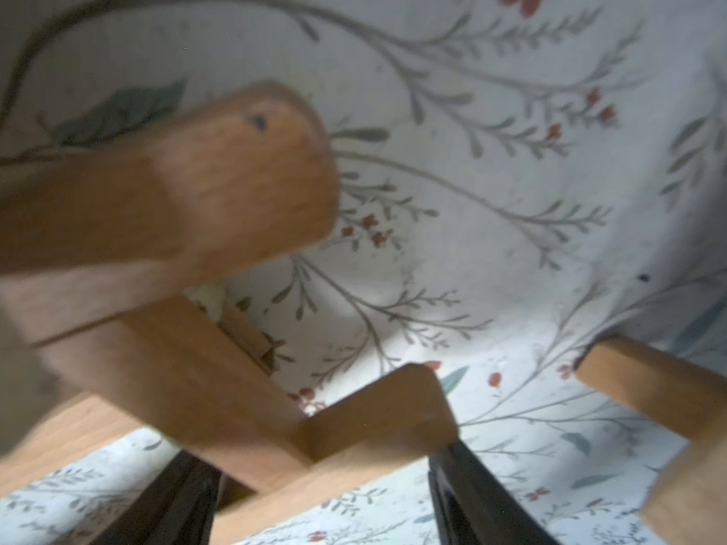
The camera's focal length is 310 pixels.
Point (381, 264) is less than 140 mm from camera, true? yes
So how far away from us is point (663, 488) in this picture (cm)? 9.8 cm
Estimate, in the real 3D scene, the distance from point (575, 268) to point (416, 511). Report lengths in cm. 14.7 cm
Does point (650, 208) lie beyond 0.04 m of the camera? yes
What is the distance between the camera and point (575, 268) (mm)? 105 mm
